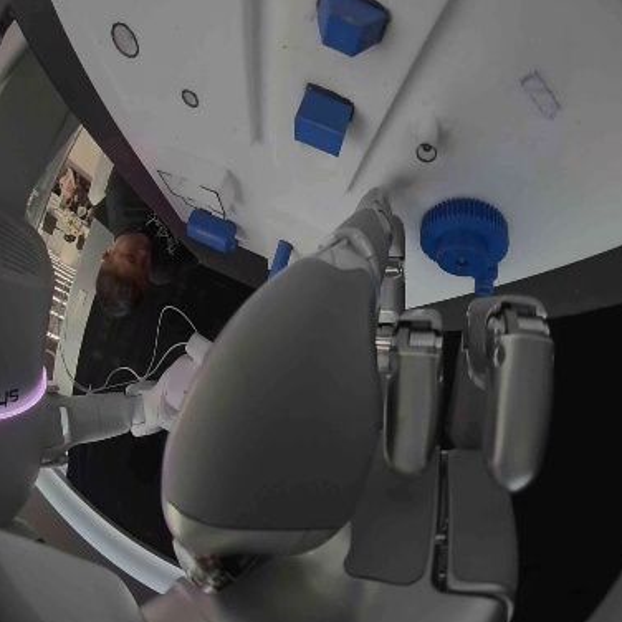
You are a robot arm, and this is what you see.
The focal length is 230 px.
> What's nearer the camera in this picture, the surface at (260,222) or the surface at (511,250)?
surface at (511,250)
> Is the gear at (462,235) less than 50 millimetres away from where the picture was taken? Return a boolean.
False
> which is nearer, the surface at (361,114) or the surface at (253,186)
surface at (361,114)
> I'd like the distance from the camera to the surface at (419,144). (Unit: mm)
74
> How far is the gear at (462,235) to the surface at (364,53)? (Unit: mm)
95
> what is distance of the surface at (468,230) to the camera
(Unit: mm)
107
